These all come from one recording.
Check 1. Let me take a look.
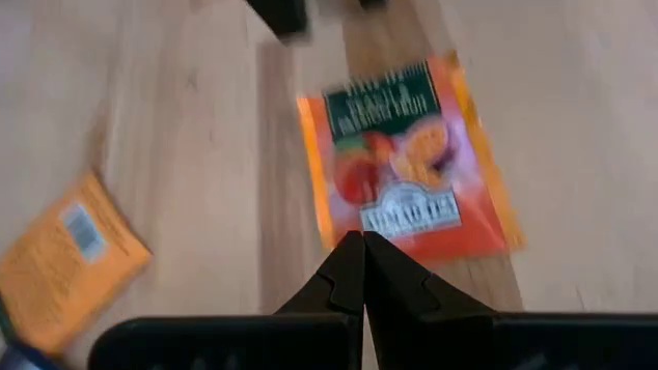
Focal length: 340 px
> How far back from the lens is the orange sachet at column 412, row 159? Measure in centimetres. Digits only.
12.3
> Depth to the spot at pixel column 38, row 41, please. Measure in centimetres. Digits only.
23.0
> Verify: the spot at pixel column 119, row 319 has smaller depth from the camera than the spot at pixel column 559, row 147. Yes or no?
No.
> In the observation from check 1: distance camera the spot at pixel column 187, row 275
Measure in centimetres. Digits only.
13.7
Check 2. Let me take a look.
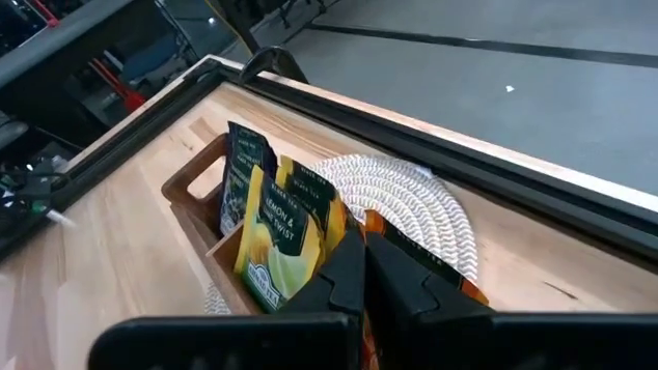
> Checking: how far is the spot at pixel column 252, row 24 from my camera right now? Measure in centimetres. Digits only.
339.5
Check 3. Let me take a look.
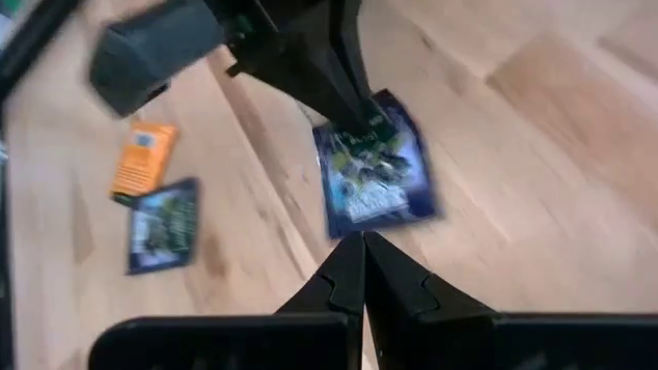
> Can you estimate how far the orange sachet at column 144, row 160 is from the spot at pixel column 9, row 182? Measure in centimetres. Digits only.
27.2
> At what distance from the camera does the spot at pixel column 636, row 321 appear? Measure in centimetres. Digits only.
3.4
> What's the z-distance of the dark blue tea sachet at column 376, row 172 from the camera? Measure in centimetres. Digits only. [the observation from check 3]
18.8
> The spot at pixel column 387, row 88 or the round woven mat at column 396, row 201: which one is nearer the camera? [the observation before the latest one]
round woven mat at column 396, row 201
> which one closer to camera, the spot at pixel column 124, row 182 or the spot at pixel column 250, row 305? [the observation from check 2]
spot at pixel column 250, row 305
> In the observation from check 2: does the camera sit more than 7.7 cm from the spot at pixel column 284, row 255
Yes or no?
Yes.
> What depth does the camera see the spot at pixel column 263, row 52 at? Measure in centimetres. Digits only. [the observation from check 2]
45.7
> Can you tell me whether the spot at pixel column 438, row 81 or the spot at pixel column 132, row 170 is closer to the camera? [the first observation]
spot at pixel column 438, row 81
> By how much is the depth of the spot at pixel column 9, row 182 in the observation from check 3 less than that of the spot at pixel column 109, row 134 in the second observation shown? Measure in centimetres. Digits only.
16.9
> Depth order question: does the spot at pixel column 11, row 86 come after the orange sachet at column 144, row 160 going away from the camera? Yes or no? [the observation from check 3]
Yes.
